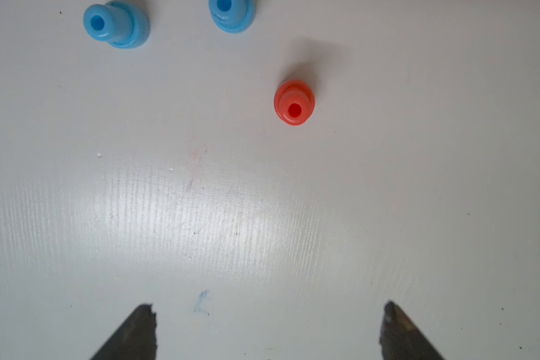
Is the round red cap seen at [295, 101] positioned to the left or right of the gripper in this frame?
right
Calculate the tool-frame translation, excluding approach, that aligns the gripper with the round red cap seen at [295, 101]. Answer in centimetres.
1.5cm right, 2.7cm up
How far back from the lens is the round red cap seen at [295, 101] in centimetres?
around 18.4cm
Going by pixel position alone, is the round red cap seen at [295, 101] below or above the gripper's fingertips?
above
